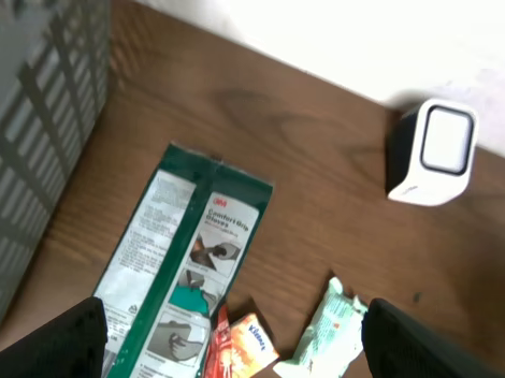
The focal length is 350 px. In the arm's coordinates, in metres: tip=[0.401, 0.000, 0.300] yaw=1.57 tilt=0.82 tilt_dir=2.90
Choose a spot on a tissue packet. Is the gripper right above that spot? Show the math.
Tissue packet: at (329, 348)
Where the gripper would land: (161, 312)
Error right in the image ≈ 0.177 m
Error up in the image ≈ -0.034 m
Image right, in the arm's axes = (cos(yaw), sin(yaw)) = (cos(1.57), sin(1.57)) = (0.001, 1.000)
Image up, in the arm's axes = (-sin(yaw), cos(yaw)) = (-1.000, 0.001)
Move = error right × image right + error up × image up = 0.177 × (0.001, 1.000) + (-0.034) × (-1.000, 0.001) = (0.034, 0.177) m
Goal = tip + move = (0.401, 0.000) + (0.034, 0.177) = (0.435, 0.177) m
Distance to move = √(0.034² + 0.177²) = 0.180 m
Lined up (within 0.02 m)? 0.180 ≥ 0.02, so no
